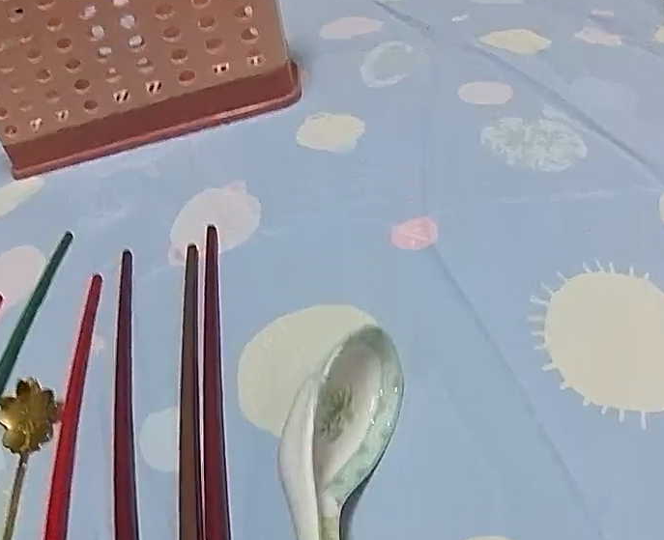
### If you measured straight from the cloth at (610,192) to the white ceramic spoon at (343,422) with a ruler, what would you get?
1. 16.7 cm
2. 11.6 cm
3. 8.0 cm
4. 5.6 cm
1

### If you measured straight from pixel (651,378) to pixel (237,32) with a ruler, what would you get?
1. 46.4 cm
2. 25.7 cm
2

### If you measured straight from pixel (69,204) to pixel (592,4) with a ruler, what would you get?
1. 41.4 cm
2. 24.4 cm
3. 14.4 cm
1

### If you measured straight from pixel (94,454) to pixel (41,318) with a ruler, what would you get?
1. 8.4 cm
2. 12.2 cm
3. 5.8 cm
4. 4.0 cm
1

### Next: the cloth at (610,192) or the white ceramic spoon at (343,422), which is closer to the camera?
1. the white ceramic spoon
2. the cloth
1

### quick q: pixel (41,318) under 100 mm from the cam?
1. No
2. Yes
1

